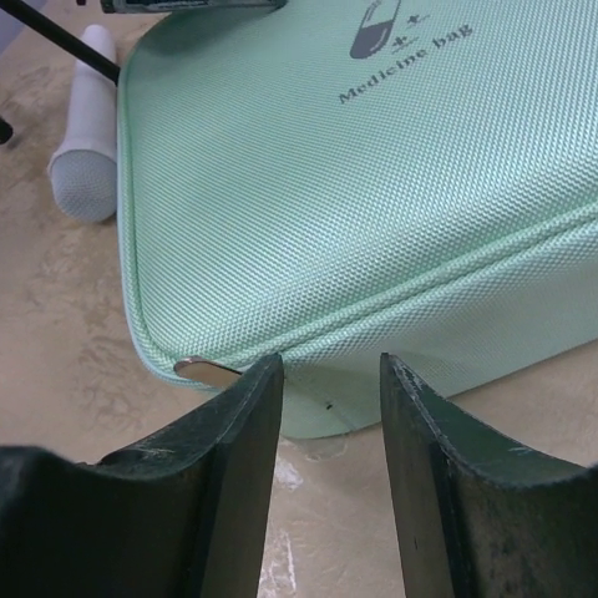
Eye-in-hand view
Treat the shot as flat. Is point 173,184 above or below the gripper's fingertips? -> above
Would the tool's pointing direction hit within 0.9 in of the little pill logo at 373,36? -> no
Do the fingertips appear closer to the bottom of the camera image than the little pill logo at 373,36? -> yes
